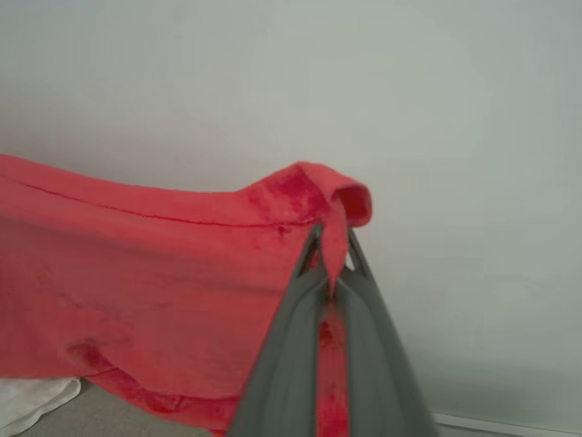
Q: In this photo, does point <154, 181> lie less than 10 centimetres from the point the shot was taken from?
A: No
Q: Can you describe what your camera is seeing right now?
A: A piece of red fabric is held up by the dark grey gripper fingers in front of a plain pale wall, with a bit of white cloth on the grey surface below.
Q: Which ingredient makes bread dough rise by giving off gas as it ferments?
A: Yeast
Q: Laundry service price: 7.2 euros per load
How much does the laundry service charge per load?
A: It charges 7.2 euros per load.
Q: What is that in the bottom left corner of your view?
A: It is a piece of white cloth lying on a grey surface.
